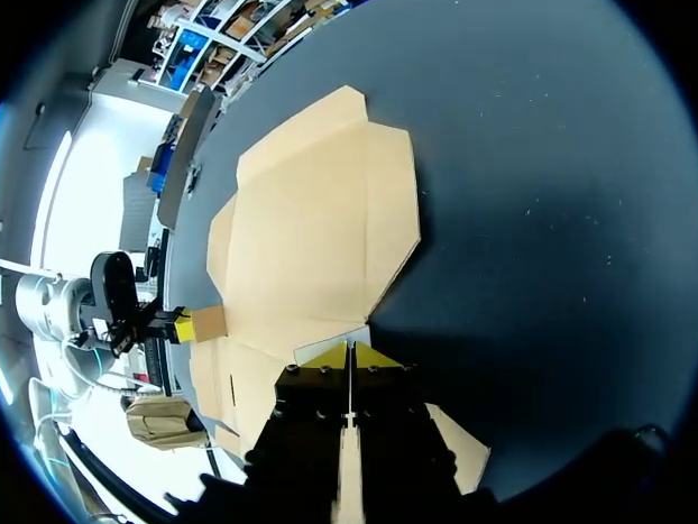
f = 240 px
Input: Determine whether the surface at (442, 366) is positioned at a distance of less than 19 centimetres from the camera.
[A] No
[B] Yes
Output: B
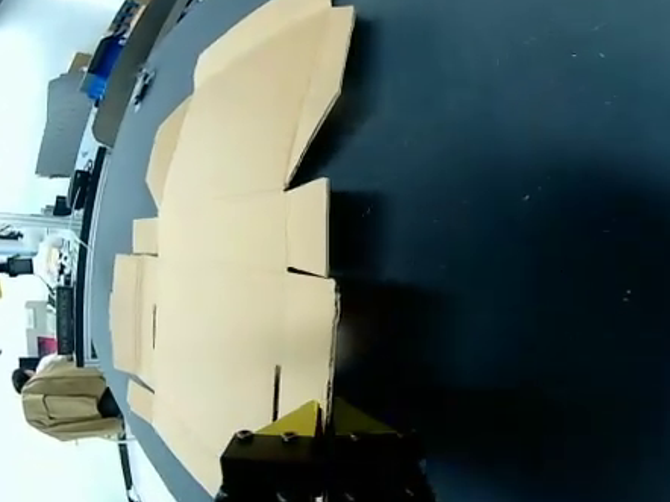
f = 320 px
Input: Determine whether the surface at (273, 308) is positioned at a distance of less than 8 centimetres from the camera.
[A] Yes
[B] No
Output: B
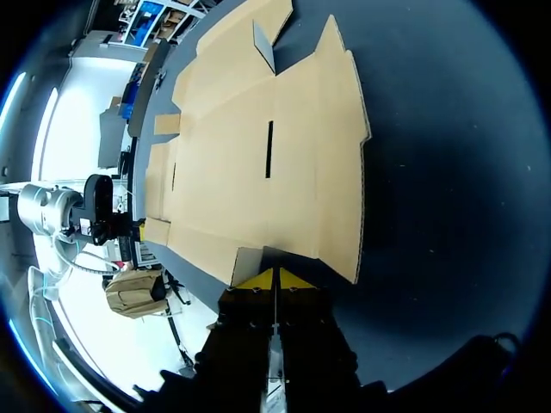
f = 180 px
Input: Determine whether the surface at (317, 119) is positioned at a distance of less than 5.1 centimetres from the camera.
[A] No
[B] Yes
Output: A
